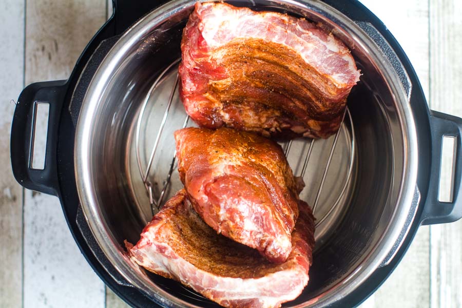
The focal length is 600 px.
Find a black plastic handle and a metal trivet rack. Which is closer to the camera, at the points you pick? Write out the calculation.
Black plastic handle: pixel (26, 133), depth ≈ 45.7 cm
Metal trivet rack: pixel (286, 147), depth ≈ 53.0 cm
Compare the depths: 45.7 < 53.0
Closer to the camera: black plastic handle
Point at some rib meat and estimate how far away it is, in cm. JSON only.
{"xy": [240, 187], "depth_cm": 40.8}
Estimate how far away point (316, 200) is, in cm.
52.9
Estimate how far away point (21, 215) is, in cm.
56.0
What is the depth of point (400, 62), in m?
0.427
